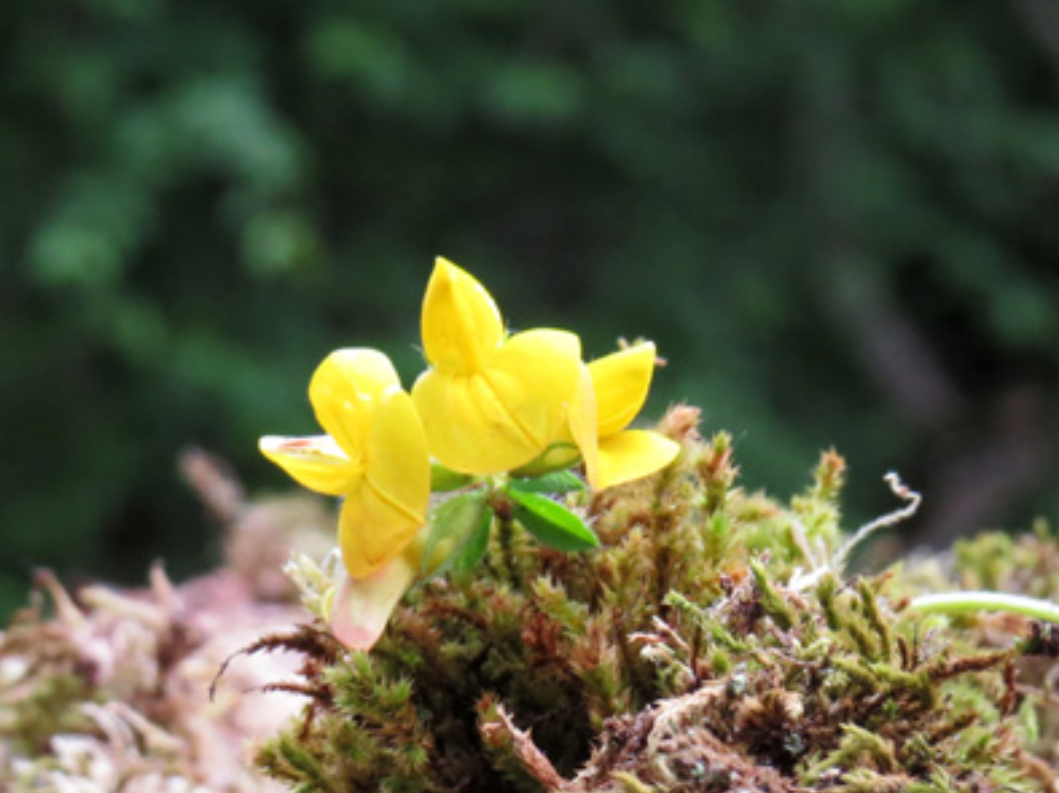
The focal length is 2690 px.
Tell me the width of the yellow petal pair at pixel <361, 455> in the real world. (Unit: cm) Roughly is fine.
Answer:
1 cm
depth of the green stem at pixel <1020, 611>
(Unit: cm) Roughly is fine.
Answer:
17 cm
